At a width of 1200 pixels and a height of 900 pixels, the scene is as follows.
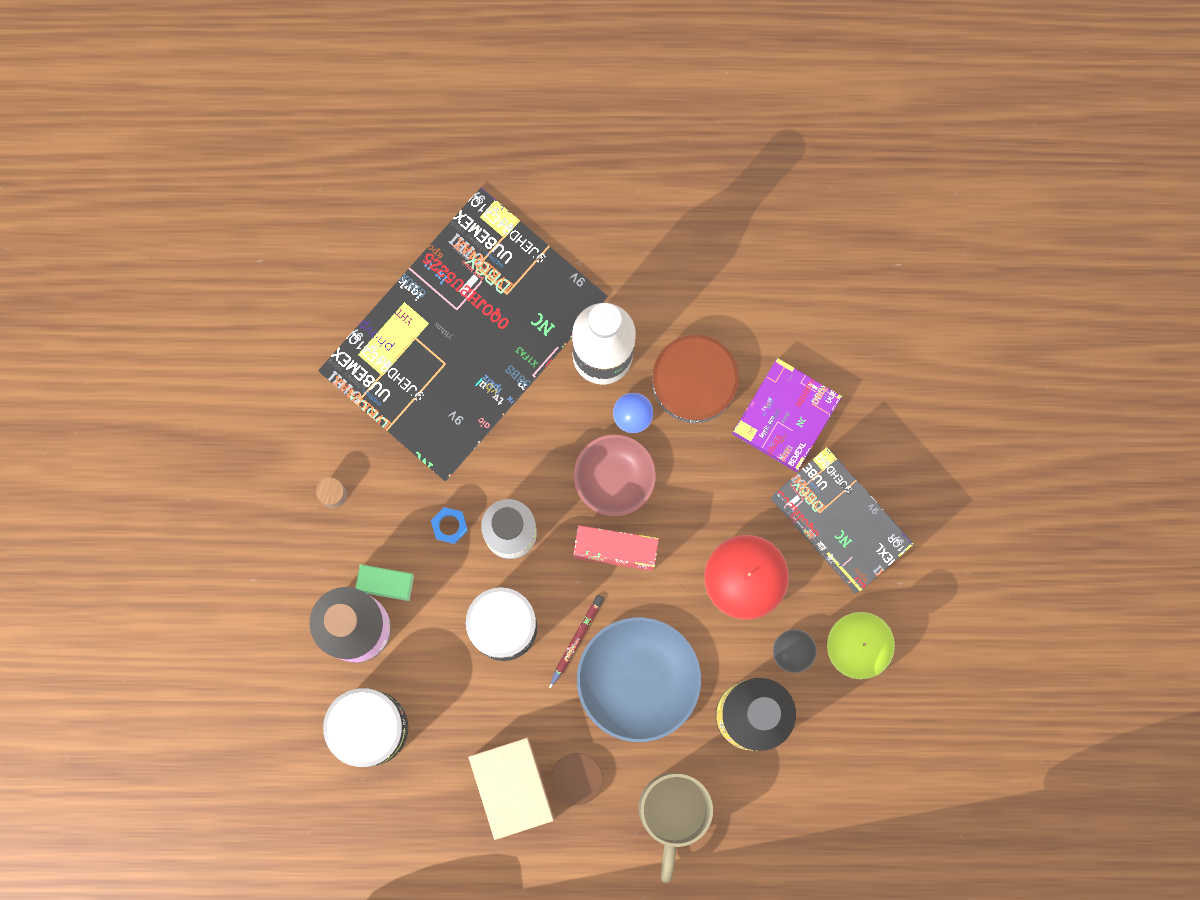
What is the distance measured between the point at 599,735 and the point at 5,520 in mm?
625

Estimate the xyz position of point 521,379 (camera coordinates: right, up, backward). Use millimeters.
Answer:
(-78, 70, -2688)

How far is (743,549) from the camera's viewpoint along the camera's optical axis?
2612 millimetres

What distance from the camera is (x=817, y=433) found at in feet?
8.748

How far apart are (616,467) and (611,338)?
22.1cm

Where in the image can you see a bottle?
(350, 625)

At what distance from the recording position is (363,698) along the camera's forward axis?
255.3cm

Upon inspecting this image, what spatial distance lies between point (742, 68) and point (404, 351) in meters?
0.446

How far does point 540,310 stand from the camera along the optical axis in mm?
2695

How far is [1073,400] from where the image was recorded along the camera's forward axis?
106.29 inches

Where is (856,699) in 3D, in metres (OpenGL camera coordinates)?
(0.253, -0.246, -2.667)

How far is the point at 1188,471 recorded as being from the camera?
2.693m

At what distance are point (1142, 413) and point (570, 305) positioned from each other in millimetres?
580

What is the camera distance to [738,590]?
2.604 m

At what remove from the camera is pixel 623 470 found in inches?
105.70
